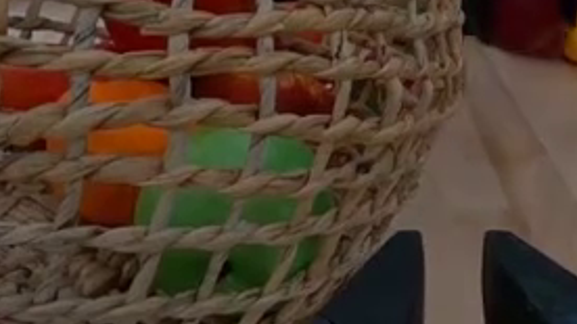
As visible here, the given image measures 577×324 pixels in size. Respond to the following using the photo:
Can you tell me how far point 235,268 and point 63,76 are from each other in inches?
3.31

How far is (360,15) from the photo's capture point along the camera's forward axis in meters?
0.237

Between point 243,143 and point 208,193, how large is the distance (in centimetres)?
1.9

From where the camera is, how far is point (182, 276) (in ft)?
0.759

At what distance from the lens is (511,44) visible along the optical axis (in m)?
0.675

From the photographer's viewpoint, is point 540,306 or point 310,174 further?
point 310,174

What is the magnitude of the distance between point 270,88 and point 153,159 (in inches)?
1.63

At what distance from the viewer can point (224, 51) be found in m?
0.207

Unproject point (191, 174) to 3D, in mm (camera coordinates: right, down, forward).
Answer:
(-28, 4, 214)

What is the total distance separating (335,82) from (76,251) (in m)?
0.097

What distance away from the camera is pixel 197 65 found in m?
0.203

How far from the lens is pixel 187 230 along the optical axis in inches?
8.65

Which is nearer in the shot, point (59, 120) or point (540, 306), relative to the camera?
point (540, 306)

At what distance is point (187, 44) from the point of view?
202 mm

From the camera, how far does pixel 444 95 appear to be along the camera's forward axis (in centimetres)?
28.9

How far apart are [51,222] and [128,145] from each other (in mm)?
31

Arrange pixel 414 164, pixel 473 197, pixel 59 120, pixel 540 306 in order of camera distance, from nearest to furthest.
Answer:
pixel 540 306 → pixel 59 120 → pixel 414 164 → pixel 473 197

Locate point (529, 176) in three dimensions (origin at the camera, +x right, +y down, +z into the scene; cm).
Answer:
(16.2, 1.0, 43.5)

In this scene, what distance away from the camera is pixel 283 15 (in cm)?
21.4

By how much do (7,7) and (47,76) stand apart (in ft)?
0.069

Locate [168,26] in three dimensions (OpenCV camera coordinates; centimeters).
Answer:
(-3.3, -3.9, 19.9)

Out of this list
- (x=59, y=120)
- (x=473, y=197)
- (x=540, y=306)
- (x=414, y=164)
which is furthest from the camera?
(x=473, y=197)

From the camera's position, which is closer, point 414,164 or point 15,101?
point 15,101
